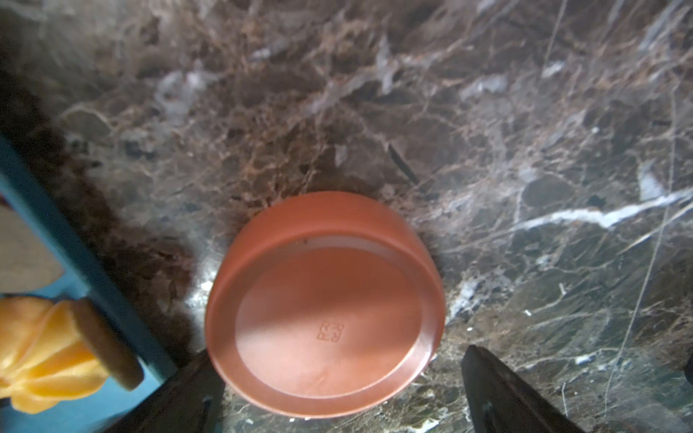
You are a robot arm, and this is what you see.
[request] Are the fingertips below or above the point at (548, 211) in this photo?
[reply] below
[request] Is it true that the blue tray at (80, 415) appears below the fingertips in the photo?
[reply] yes
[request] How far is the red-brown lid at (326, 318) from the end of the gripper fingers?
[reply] 3.0 cm
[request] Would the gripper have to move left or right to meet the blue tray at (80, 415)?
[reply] left
